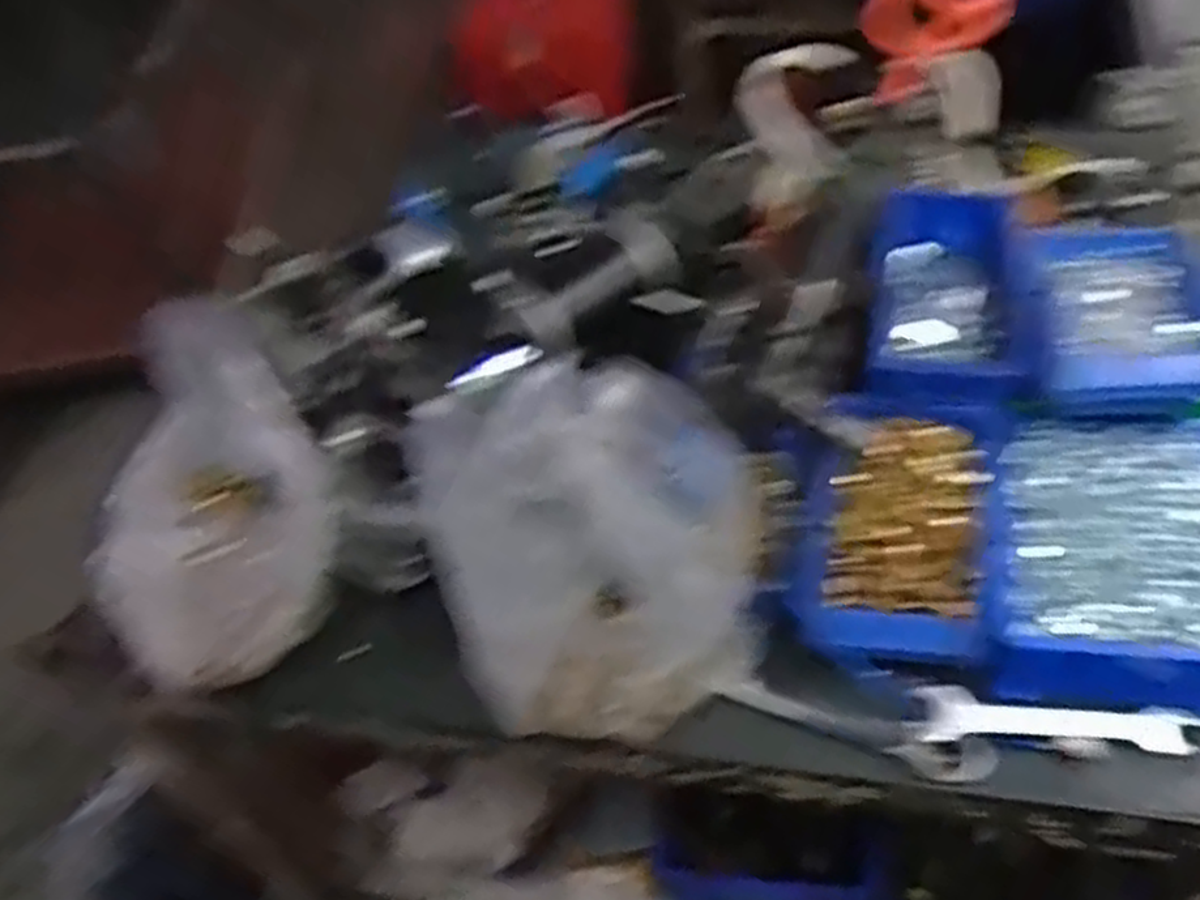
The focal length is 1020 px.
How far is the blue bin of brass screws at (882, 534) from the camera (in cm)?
66.0
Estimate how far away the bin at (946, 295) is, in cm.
70.5
